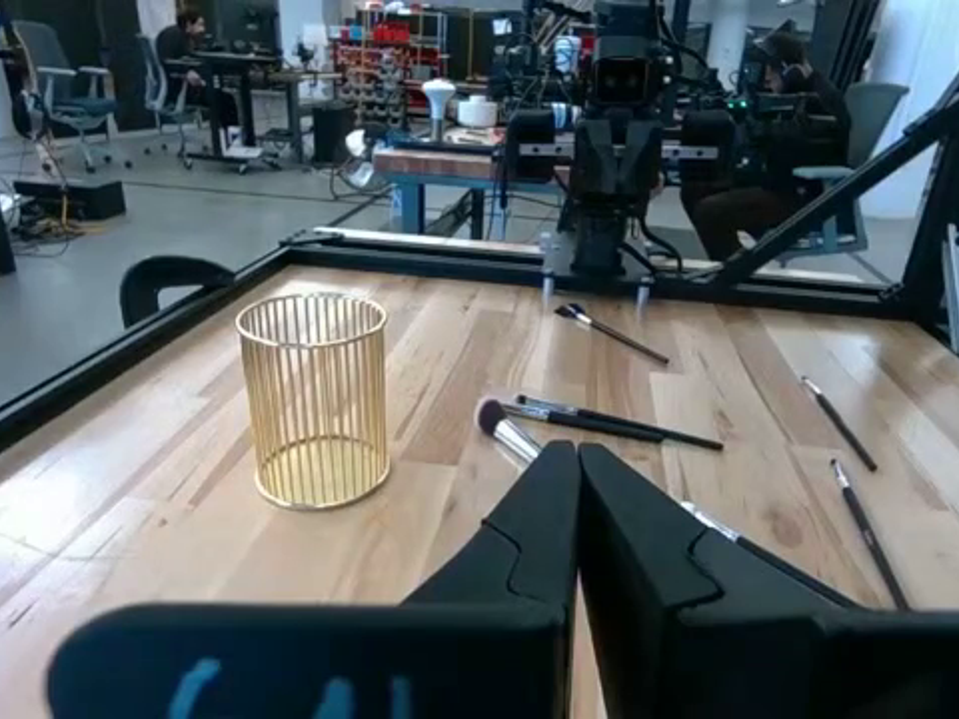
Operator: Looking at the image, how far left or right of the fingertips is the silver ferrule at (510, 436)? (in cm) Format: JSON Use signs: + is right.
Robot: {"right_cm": -2.2}
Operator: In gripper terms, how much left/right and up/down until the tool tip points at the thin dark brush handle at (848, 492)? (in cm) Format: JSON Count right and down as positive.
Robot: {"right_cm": 19.2, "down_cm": 15.9}
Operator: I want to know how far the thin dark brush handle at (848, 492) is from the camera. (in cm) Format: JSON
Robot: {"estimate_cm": 40.7}
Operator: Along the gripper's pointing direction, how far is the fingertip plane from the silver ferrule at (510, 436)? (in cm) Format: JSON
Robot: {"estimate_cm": 29.4}
